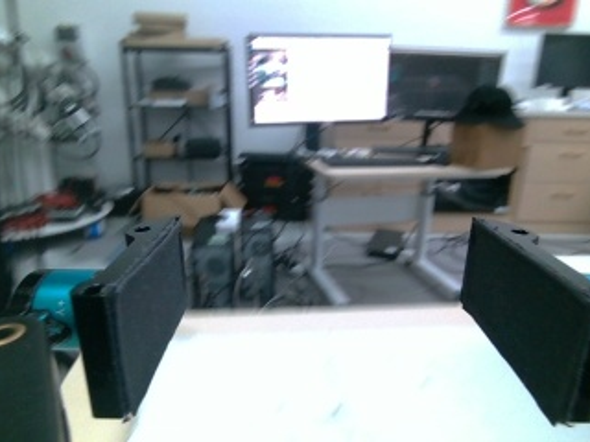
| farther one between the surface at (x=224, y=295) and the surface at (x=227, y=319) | The surface at (x=224, y=295) |
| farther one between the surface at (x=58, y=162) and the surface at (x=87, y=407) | The surface at (x=58, y=162) |
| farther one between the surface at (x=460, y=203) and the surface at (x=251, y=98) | The surface at (x=460, y=203) |
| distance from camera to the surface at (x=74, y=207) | 8.2 feet |
